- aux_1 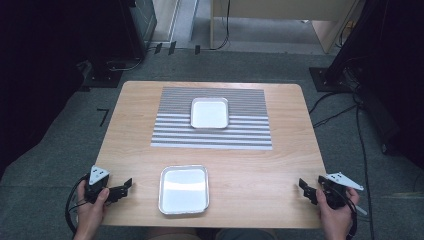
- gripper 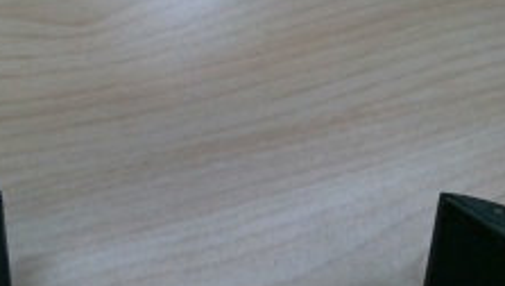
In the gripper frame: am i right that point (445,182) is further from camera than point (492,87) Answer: No
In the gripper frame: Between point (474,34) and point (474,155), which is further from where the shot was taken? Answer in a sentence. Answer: Point (474,34) sits farther back.
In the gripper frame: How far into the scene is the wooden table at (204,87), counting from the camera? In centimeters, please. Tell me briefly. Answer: Depth: 13.1 centimeters.
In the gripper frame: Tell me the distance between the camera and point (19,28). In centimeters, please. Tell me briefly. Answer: About 13.3 centimeters.
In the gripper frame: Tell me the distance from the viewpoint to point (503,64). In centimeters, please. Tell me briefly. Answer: Approximately 15.4 centimeters.
